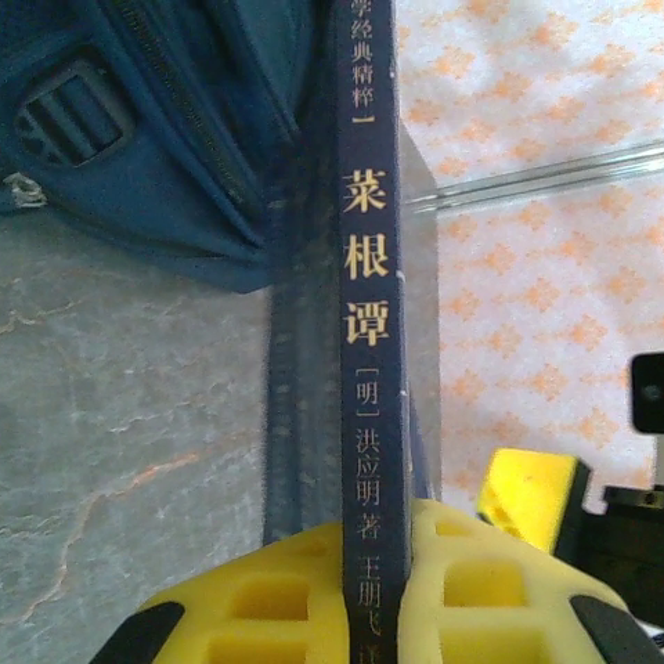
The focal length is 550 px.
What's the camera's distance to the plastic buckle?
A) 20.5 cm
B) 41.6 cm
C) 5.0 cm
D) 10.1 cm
A) 20.5 cm
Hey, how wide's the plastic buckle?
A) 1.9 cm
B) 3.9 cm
B) 3.9 cm
